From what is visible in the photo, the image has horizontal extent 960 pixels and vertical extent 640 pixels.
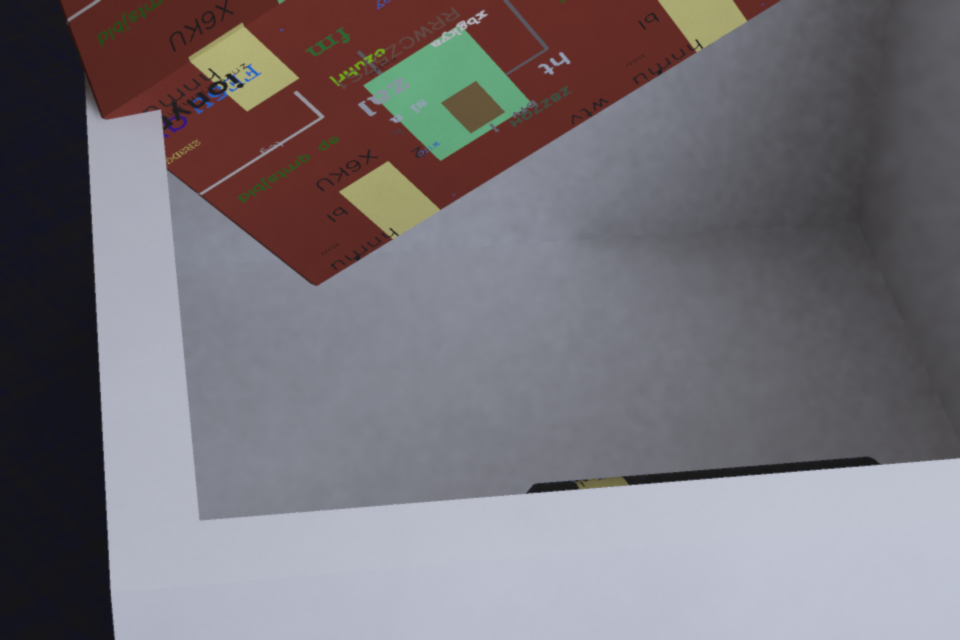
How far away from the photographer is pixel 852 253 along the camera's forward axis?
0.794m

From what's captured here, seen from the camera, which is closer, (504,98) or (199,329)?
(504,98)

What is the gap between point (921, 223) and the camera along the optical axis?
2.435 feet

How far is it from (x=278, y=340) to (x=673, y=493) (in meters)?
0.383

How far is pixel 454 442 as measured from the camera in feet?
2.344

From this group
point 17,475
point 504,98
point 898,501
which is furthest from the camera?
point 17,475

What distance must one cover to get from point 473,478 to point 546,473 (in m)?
0.021

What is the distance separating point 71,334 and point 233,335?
51mm

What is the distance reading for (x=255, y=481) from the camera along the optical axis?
27.50 inches

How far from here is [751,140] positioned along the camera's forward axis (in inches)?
30.76

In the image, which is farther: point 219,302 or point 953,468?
point 219,302

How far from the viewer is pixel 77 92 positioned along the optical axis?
860mm

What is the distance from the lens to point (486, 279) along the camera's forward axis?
2.550 feet

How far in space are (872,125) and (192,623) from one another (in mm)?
466

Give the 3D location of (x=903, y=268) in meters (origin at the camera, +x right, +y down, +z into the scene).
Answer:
(0.133, -0.016, 0.763)

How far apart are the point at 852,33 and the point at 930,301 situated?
9.0cm

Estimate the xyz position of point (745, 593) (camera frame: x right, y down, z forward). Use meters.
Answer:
(0.041, 0.043, 0.378)

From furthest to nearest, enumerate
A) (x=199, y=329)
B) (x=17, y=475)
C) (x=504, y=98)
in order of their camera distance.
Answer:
(x=199, y=329), (x=17, y=475), (x=504, y=98)

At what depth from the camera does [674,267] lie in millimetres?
785

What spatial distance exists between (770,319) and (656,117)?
0.074m

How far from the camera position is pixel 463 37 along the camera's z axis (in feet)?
1.554

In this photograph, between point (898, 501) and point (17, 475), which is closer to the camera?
point (898, 501)

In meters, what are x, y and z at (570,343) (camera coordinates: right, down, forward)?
(0.028, 0.007, 0.753)
